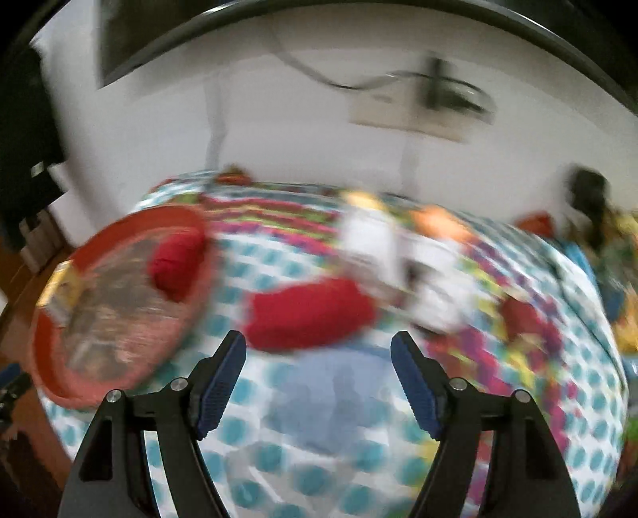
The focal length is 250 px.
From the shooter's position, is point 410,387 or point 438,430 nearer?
point 438,430

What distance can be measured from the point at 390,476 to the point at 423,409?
0.109m

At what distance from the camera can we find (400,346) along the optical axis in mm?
99

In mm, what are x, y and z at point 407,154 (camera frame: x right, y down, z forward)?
(125, -175, 304)

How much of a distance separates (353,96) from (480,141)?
7.31 inches

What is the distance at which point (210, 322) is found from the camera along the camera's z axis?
22.9 cm

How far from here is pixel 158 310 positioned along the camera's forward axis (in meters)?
0.240

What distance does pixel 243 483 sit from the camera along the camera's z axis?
12.5 cm

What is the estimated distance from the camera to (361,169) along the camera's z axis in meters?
0.344

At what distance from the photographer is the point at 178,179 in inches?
17.40

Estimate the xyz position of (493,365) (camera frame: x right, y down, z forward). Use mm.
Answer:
(160, 81, 176)

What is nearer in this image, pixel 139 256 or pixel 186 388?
pixel 186 388

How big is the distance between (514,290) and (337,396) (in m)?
0.250

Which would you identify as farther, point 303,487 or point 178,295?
point 178,295

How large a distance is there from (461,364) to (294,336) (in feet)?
0.493

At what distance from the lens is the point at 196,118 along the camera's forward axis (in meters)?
0.334

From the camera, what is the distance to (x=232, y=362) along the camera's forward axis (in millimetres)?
92

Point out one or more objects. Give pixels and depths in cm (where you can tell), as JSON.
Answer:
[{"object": "blurred red cloth", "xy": [307, 311], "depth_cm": 19.0}, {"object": "red tray", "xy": [48, 371]}, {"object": "dotted worktop", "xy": [319, 458], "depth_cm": 14.1}]
